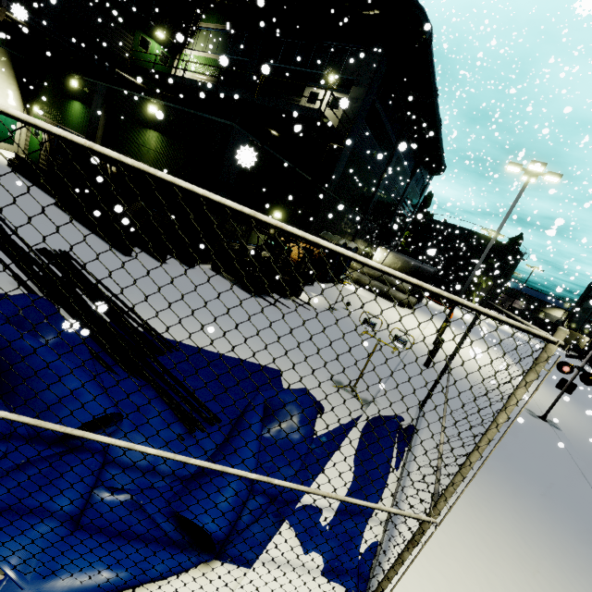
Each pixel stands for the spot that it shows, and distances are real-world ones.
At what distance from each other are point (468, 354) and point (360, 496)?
1421 cm

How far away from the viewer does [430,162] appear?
3316 centimetres

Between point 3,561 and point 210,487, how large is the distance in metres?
1.51

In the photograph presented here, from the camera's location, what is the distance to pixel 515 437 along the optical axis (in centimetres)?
800

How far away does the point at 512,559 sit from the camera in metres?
4.05

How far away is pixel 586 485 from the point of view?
7.04m

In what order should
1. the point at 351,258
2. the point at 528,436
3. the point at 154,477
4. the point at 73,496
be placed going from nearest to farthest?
the point at 351,258, the point at 73,496, the point at 154,477, the point at 528,436

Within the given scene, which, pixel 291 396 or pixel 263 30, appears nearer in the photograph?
pixel 291 396

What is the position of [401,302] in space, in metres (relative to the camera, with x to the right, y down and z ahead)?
(7.92, 0.52, 22.12)

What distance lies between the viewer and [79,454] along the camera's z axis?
3.00 meters

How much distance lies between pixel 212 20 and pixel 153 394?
2689 centimetres

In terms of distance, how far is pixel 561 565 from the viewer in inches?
170

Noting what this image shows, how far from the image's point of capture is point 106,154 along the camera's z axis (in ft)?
4.40

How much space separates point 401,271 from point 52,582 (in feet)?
93.7

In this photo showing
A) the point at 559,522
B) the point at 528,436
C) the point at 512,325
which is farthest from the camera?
the point at 528,436

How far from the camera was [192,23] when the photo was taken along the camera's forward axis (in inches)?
822

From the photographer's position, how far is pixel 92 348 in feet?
15.7

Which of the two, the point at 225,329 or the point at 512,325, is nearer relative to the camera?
the point at 512,325

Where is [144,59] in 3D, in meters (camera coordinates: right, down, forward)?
(-10.65, -16.64, 20.84)

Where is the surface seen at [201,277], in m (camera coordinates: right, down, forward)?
(-3.27, -0.62, 10.21)

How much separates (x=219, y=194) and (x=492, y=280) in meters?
54.7

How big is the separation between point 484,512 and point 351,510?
104 inches

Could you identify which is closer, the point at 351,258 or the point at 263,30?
the point at 351,258
